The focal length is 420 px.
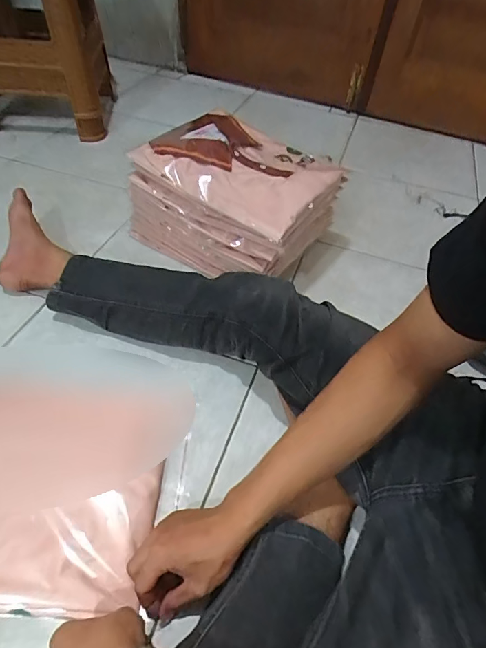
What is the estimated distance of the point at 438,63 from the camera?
4.596 feet

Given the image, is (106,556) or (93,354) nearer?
(106,556)

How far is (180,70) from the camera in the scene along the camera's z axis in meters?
1.64

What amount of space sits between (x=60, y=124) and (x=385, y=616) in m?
1.43

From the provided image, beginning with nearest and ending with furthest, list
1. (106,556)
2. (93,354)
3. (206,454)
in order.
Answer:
(106,556), (206,454), (93,354)

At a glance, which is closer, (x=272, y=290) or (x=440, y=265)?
(x=440, y=265)

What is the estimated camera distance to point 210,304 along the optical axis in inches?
23.99

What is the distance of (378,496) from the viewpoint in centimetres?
43.2

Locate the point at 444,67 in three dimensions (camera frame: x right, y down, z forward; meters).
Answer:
(0.678, -0.866, 1.409)

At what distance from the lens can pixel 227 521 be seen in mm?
433

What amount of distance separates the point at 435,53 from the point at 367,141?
35.7cm

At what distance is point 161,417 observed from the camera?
0.61m

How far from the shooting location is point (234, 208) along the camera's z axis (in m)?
0.71

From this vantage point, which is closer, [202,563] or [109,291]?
[202,563]

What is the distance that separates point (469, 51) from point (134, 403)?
161.2 centimetres

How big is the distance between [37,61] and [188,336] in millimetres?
877

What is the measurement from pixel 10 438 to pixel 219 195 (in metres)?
0.48

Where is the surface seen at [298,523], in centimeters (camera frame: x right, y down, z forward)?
(6.1, 22.1, 46.2)

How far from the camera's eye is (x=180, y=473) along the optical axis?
21.99 inches

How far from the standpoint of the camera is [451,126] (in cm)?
147.1

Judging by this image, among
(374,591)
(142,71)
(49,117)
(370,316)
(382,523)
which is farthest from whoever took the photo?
(142,71)

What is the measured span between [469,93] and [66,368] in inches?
62.93

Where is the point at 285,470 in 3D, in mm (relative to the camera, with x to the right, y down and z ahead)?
(44, 153, 435)
